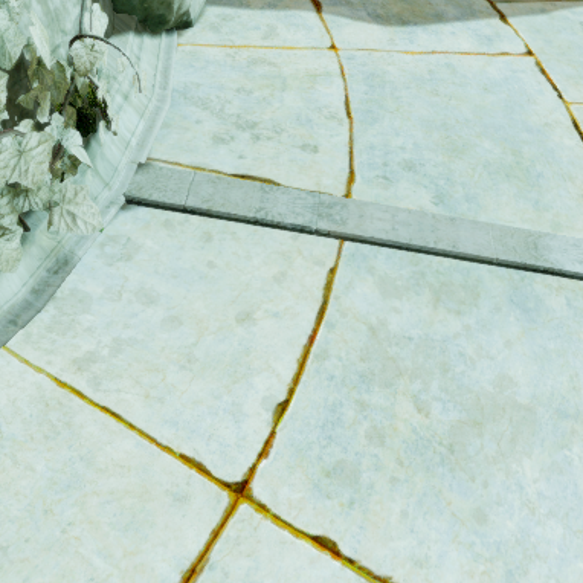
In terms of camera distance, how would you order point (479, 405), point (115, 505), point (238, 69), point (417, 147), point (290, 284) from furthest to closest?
point (238, 69) → point (417, 147) → point (290, 284) → point (479, 405) → point (115, 505)

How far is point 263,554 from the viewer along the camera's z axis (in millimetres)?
1545

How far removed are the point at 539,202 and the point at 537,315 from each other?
2.36 feet

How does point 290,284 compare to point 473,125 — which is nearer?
point 290,284

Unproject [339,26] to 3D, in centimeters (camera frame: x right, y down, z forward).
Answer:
(32, -179, 318)

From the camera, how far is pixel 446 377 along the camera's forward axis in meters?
1.93

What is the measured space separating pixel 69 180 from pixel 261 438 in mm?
1269

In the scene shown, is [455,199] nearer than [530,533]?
No

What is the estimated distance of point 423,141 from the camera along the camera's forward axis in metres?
2.66

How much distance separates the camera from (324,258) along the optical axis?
2.16 m

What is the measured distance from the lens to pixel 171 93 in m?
2.61

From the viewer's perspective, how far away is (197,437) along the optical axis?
5.57 ft

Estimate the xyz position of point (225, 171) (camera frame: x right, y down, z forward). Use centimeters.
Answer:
(-32, -59, 236)

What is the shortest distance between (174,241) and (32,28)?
3.02 feet

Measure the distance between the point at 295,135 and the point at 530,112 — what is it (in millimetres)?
1521

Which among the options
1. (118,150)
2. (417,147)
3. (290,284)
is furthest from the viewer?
(417,147)

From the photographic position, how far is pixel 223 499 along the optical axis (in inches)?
63.4

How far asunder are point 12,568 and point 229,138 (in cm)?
195

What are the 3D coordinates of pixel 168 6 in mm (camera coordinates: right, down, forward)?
(-675, -1570, 2588)

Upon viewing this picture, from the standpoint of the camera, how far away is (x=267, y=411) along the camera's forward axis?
177cm

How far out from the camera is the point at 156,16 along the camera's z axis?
2.65 m

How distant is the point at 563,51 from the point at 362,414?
3.16 metres

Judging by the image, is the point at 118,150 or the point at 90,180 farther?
the point at 118,150
